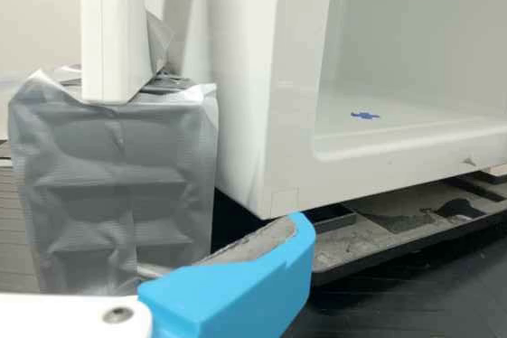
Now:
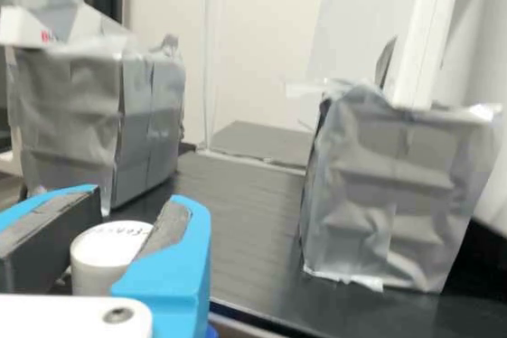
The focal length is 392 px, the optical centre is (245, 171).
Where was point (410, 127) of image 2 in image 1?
[116, 123]
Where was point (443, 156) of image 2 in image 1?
[163, 150]
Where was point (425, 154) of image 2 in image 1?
[143, 150]
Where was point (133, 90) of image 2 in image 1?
out of view
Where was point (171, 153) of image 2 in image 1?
out of view
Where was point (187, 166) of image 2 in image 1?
out of view
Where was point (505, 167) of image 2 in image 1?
[246, 145]
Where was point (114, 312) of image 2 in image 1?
on the gripper
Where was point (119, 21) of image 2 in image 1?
out of view
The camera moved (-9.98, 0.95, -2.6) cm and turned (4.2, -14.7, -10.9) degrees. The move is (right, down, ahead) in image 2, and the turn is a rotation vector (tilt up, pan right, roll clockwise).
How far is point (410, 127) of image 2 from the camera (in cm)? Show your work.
Same point in image 1: (116, 123)
Lens distortion: small
With the camera's turn undone = (116, 123) rotated by (-4.2, 14.7, 10.9) degrees = (229, 140)
Shift in x = 229 − 410 = -181 px
Pixels from centre = 229 − 245 = -16 px
Depth = (focal length × move right − pixels from centre × move ahead) / shift = (392 × (-9.98) − (-16) × (-2.6)) / (-181) = (-3912.16 − 41.6) / (-181) = -3953.76 / (-181) = 21.8 cm
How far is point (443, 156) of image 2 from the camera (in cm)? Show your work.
Same point in image 1: (163, 150)
Lens distortion: small
With the camera's turn undone = (163, 150) rotated by (-4.2, 14.7, 10.9) degrees = (267, 174)
Shift in x = 267 − 443 = -176 px
Pixels from centre = 267 − 245 = 22 px
Depth = (focal length × move right − pixels from centre × move ahead) / shift = (392 × (-9.98) − 22 × (-2.6)) / (-176) = (-3912.16 − (-57.2)) / (-176) = -3854.96 / (-176) = 21.9 cm
